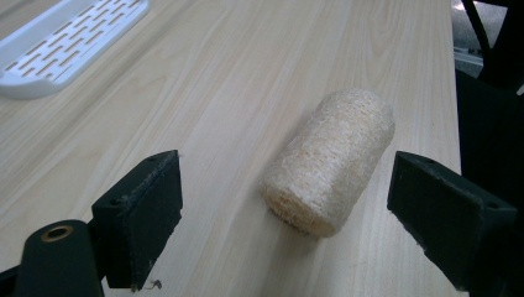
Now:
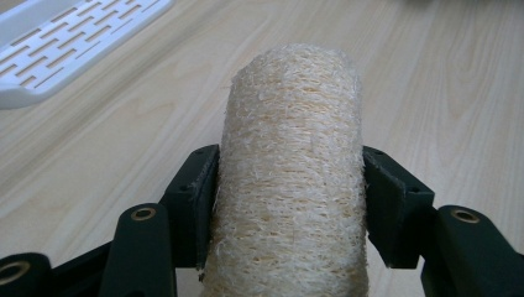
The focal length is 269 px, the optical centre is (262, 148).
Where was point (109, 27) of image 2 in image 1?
[101, 32]
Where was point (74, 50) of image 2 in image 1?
[78, 51]
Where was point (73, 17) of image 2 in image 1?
[71, 29]
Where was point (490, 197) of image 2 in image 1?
[407, 101]
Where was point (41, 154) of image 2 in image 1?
[70, 123]
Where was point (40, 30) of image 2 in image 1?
[46, 41]
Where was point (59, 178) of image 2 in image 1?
[89, 137]
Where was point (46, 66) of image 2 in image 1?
[58, 65]
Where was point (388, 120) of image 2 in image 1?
[329, 64]
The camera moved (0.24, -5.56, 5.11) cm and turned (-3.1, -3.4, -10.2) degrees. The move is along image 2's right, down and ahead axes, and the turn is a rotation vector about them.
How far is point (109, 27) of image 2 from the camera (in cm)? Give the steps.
In image 1: (101, 32)
Lens distortion: small
Without the rotation = (101, 32) rotated by (3.1, 3.4, 10.2) degrees = (142, -7)
Parallax in y = -7 - 27 = -34 px
Pixels from centre = -7 - 148 = -155 px
Depth = (focal length * move down - pixels from centre * move ahead) / parallax = (269 * (-5.56) - (-155) * 5.11) / (-34) = (-1495.64 - (-792.05)) / (-34) = -703.59 / (-34) = 20.7 cm
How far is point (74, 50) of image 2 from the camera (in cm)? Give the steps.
In image 1: (78, 51)
Lens distortion: small
Without the rotation = (78, 51) rotated by (3.1, 3.4, 10.2) degrees = (117, 9)
Parallax in x = 117 - 74 = 43 px
Pixels from centre = 117 - 262 = -145 px
Depth = (focal length * move right - pixels from centre * move ahead) / parallax = (269 * 0.24 - (-145) * 5.11) / 43 = (64.56 - (-740.95)) / 43 = 805.51 / 43 = 18.7 cm
